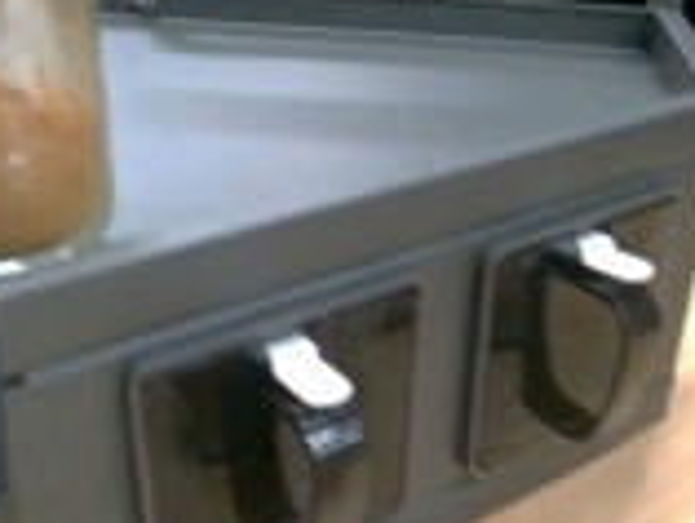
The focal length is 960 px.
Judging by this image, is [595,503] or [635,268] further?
[595,503]

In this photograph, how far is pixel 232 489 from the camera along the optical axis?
0.231 m

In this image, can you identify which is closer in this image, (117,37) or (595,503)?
(595,503)

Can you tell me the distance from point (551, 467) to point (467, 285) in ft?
0.366

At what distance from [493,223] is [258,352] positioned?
0.249 feet

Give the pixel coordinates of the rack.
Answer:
(413,157)

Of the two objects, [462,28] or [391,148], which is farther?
[462,28]

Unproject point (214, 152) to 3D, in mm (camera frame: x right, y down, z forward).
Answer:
(-41, -33, 292)

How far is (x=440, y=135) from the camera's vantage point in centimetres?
31.0

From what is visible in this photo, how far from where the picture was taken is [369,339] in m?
0.238

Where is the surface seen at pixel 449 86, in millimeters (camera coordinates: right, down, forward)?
(37, -64, 355)

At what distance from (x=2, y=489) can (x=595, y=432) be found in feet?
0.714

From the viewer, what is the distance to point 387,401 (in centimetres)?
25.1

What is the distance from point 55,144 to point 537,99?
0.199 m

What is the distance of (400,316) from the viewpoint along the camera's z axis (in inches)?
9.49

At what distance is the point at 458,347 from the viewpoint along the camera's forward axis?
0.263 m

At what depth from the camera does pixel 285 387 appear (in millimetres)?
217

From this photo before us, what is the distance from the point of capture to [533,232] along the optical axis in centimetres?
26.2
